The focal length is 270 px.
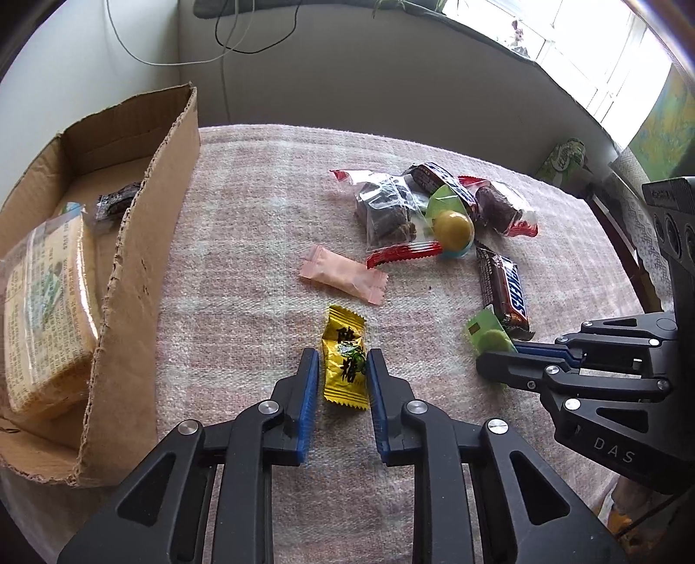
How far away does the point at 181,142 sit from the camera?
0.407 ft

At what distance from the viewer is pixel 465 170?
25.1 centimetres

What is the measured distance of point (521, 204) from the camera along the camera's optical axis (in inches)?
7.12

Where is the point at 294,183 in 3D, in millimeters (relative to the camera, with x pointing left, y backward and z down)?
(35, -185, -78)

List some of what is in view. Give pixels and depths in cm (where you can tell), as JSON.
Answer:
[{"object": "cracker pack", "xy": [48, 313]}, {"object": "small dark sweet", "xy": [117, 204]}, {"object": "yellow candy", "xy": [345, 362], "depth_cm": 11.6}, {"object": "cardboard box", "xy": [143, 278], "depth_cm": 9.2}]

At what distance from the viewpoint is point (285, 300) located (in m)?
0.139

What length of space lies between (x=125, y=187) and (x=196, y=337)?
0.131 m

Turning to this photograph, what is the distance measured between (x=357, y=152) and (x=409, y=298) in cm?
15.0

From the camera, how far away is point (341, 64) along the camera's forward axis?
0.431m

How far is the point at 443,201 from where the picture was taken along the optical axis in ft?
0.553

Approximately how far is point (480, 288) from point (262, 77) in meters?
0.598

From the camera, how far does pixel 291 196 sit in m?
0.178

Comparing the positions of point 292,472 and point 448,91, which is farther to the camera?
point 448,91

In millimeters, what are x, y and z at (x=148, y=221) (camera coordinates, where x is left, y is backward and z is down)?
(86, -92, -30)

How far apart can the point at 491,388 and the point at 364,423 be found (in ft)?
0.262

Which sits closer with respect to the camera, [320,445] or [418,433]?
[418,433]

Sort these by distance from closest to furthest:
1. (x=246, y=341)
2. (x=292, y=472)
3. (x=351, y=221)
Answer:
(x=292, y=472) < (x=246, y=341) < (x=351, y=221)

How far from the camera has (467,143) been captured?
2.085ft
